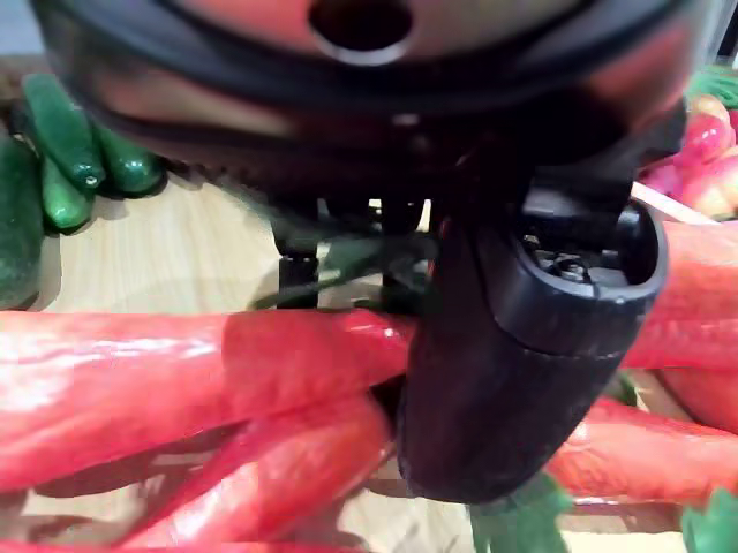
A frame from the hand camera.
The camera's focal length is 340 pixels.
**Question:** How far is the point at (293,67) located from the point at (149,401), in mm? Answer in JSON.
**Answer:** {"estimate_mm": 85}

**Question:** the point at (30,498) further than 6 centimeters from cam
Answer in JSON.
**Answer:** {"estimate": true}

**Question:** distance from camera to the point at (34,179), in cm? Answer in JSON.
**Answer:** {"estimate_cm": 21}

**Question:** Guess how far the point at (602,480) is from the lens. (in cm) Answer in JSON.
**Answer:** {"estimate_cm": 10}

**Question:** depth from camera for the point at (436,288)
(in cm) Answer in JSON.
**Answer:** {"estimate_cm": 6}

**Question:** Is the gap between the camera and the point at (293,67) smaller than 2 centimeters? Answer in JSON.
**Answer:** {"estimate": false}

